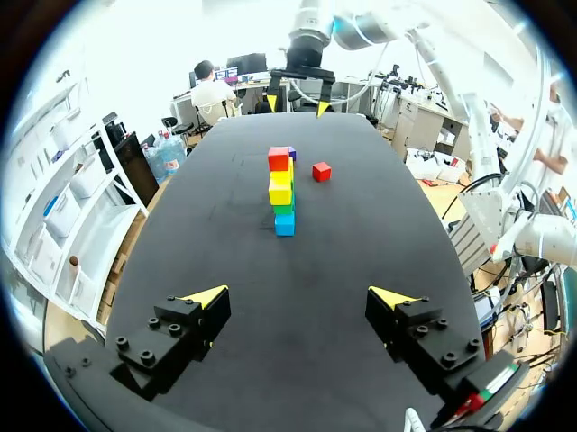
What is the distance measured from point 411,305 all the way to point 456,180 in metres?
2.615

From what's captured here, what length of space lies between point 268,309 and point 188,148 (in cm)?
262.1

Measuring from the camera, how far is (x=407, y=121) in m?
1.622

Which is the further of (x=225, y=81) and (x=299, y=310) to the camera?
(x=225, y=81)

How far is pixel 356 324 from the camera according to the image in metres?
0.226

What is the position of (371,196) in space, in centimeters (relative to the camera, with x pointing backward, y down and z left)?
(-39.6, -5.3, -16.5)

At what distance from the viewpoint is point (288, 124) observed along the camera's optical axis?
66.7 cm

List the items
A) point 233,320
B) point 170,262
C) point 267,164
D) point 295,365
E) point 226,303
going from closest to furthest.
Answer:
point 226,303
point 295,365
point 233,320
point 170,262
point 267,164

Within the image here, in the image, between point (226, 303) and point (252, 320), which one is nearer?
point (226, 303)

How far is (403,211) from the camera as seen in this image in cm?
36.5

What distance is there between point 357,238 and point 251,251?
0.183 m

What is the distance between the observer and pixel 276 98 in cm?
32.6

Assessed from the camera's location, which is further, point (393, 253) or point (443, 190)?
point (443, 190)

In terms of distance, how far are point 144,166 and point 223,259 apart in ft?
6.185

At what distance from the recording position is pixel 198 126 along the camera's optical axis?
87.01 inches

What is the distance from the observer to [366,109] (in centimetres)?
249.9

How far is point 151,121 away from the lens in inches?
66.77

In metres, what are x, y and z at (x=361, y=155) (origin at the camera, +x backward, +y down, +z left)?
(-0.513, -0.191, -0.187)

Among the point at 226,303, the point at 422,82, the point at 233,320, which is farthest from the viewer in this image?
the point at 422,82

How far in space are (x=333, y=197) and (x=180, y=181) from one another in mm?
402

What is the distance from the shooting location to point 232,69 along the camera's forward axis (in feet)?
6.313

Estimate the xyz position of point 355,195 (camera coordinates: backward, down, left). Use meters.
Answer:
(-0.396, -0.053, -0.126)

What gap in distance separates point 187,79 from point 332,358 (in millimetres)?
3836
